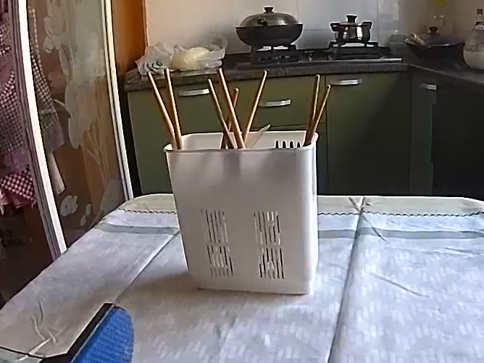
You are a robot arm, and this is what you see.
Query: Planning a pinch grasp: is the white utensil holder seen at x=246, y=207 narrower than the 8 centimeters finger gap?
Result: no
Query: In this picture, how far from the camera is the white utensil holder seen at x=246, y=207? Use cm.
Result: 41.8 centimeters
